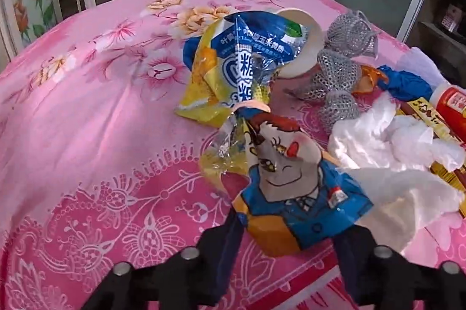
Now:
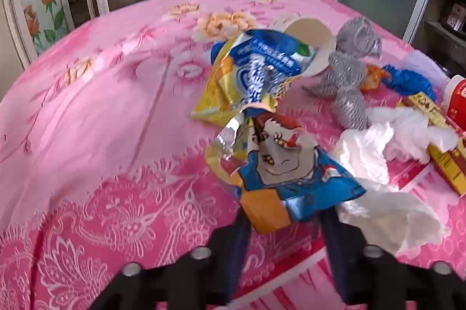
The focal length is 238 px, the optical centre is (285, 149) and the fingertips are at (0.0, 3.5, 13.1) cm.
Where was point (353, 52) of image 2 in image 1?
[346, 51]
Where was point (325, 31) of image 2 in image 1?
[314, 26]
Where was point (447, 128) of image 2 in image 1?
[451, 141]
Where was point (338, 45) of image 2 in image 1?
[328, 42]
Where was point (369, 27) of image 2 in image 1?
[364, 22]
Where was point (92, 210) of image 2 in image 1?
[51, 231]
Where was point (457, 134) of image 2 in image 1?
[462, 147]
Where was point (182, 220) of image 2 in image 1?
[141, 251]
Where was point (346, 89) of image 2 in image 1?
[336, 94]
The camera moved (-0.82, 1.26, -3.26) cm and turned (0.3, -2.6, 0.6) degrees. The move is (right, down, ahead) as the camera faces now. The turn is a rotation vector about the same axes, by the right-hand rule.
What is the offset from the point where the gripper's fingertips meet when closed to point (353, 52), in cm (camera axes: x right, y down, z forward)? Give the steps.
Same point in image 1: (346, 51)
Lens distortion: too large to triangulate
Estimated depth ≈ 24.2 cm
Right of the camera ≈ 7.6 cm
Down from the camera ≈ -10.9 cm
Offset = (right, down, depth) - fingertips = (7.6, -10.9, 24.2) - (0.0, 3.5, 13.1) = (7.6, -14.4, 11.1) cm
Would the fingertips close on that exact spot? no
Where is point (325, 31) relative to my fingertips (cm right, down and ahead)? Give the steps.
Same point in image 1: (314, 26)
Lens distortion: too large to triangulate
Estimated depth ≈ 24.2 cm
Right of the camera ≈ 4.5 cm
Down from the camera ≈ -13.5 cm
Offset = (right, down, depth) - fingertips = (4.5, -13.5, 24.2) - (0.0, 3.5, 13.1) = (4.5, -17.0, 11.1) cm
Would the fingertips close on that exact spot? no
